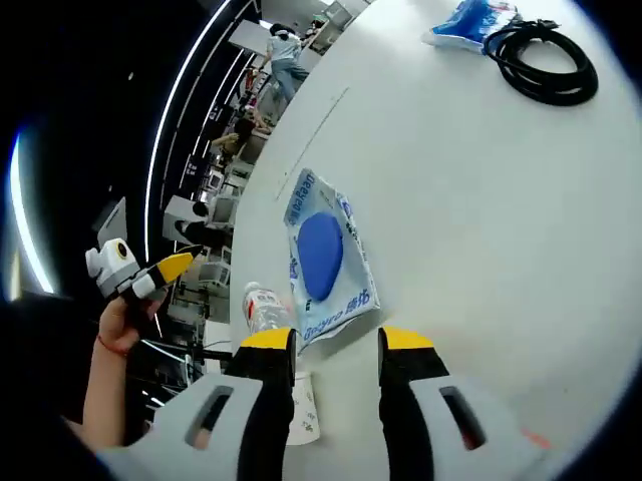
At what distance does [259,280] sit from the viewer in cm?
42.4

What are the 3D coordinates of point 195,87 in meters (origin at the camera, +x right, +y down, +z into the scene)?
(-3.361, -3.570, 3.411)

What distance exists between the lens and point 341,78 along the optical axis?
0.39 m

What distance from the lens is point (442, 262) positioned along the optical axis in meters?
0.12

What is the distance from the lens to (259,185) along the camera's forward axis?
0.71 metres

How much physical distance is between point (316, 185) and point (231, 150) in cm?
234.0

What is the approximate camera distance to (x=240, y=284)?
57.9 cm

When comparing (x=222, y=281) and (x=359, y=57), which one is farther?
(x=222, y=281)

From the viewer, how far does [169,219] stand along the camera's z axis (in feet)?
14.35

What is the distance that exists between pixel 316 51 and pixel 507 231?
6128mm

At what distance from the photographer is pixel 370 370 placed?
0.14m

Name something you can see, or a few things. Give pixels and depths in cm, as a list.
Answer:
- packet (322, 258): 22.6 cm
- bottle (264, 306): 25.3 cm

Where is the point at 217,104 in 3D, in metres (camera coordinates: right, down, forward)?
(-1.750, -1.956, 2.422)

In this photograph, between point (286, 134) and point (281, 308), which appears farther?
point (286, 134)

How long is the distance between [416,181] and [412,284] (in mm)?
82

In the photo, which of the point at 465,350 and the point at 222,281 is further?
the point at 222,281

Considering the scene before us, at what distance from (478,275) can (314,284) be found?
16.7 centimetres

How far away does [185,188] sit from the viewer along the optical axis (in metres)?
3.00
